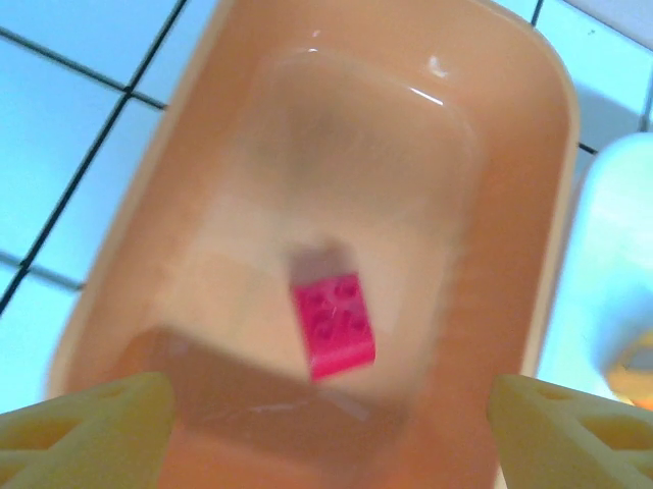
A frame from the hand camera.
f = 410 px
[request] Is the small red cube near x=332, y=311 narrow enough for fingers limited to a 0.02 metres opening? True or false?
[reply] False.
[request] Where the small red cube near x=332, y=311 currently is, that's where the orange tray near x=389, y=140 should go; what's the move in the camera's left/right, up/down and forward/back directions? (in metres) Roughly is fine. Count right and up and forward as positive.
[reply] [-0.03, -0.09, -0.04]
